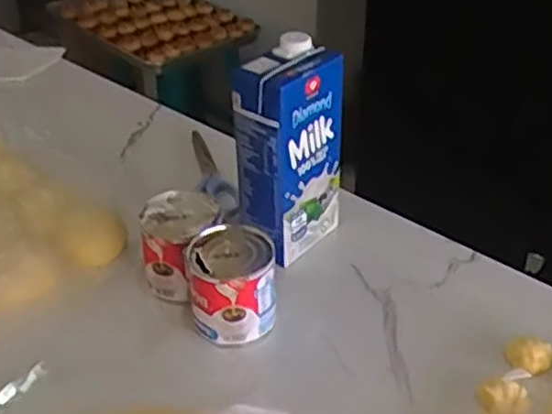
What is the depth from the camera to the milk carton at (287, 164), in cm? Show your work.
Edges: (286, 31), (286, 266)
Physical size across the line of sight ≈ 21.8 cm
Apparent size = 266 - 31 = 235 px
Focal length ≈ 730 px
Depth = focal length · physical size / apparent size = 730 · 21.8 / 235 = 67.7 cm
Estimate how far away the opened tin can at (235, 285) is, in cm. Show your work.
Edges: (230, 224), (230, 346)
Physical size across the line of sight ≈ 10.6 cm
Apparent size = 346 - 224 = 122 px
Depth = focal length · physical size / apparent size = 730 · 10.6 / 122 = 63.4 cm
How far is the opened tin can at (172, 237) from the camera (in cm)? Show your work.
Edges: (179, 189), (179, 303)
Physical size across the line of sight ≈ 10.2 cm
Apparent size = 303 - 189 = 114 px
Depth = focal length · physical size / apparent size = 730 · 10.2 / 114 = 65.3 cm
